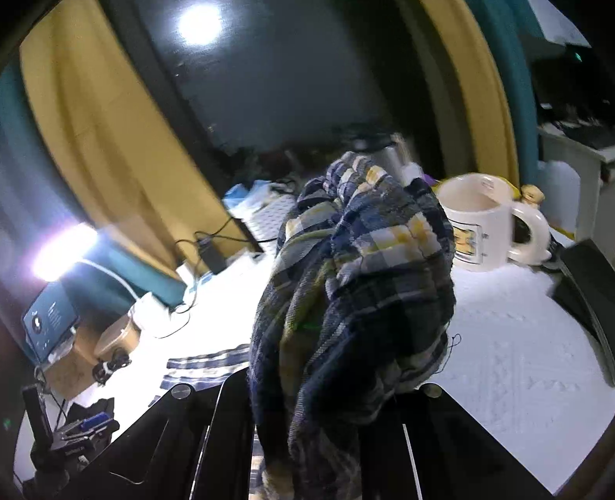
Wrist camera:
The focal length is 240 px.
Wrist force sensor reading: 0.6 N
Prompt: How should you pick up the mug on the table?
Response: Grip its handle and keep it upright.

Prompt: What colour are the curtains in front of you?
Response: The curtains are yellow and teal.

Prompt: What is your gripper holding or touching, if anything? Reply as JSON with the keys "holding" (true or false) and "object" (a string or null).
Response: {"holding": true, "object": "plaid cloth"}

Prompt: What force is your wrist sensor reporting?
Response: 0.6 N

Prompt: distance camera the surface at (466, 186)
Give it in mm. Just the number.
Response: 249

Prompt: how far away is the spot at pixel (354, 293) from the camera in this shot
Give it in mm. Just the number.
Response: 59

